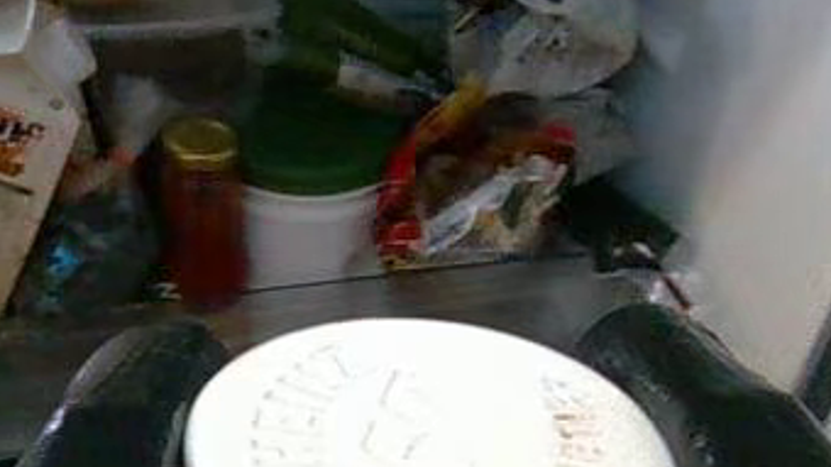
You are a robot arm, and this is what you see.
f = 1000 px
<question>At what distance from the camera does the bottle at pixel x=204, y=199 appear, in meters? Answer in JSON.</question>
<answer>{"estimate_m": 0.511}</answer>
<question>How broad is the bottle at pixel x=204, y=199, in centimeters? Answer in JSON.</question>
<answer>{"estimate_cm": 4.0}</answer>
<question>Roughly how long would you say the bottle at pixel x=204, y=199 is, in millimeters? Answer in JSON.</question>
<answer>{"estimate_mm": 103}</answer>
